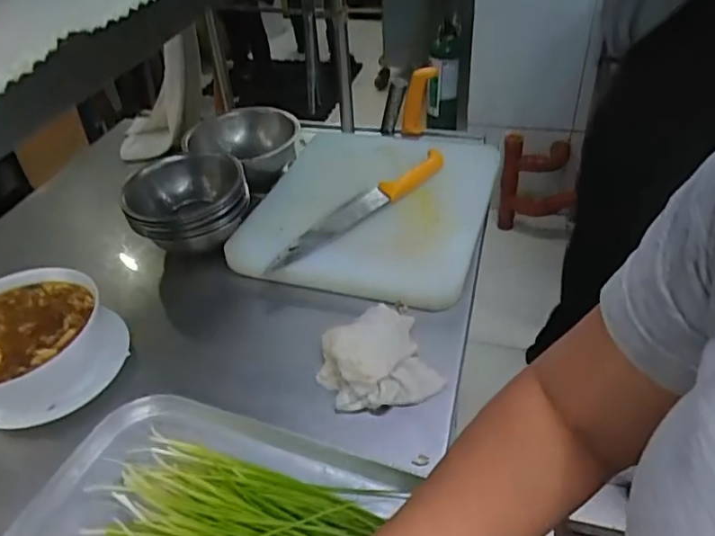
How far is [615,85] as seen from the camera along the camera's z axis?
37.61 inches

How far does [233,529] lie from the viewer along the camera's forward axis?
51.3cm

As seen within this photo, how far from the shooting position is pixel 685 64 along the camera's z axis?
992 millimetres

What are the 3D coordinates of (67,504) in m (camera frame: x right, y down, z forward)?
(-0.282, 0.229, 0.559)

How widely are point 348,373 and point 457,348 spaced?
0.14m

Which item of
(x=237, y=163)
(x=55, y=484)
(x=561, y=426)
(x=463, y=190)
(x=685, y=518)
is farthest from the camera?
(x=463, y=190)

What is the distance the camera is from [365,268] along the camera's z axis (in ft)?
2.72

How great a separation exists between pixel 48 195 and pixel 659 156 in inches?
46.41

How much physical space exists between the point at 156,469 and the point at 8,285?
0.32 metres

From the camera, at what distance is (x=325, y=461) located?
0.58 meters

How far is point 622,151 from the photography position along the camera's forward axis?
1.10 m

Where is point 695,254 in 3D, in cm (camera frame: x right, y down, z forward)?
(14.4, -0.6, 25.0)

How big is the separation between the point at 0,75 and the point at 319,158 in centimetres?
74.8

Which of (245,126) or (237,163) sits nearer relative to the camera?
(237,163)

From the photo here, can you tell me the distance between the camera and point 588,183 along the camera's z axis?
1136 mm

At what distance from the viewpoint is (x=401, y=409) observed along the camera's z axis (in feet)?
2.07

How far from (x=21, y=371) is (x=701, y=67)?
3.720 ft

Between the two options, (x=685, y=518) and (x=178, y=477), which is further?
(x=178, y=477)

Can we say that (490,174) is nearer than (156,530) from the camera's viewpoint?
No

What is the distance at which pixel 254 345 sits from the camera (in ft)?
2.35

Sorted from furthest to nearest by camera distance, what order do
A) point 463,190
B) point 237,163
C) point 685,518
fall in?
1. point 463,190
2. point 237,163
3. point 685,518

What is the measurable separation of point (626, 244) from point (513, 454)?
3.446 feet

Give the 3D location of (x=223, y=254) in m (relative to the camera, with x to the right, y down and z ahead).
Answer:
(-0.192, -0.020, 0.827)
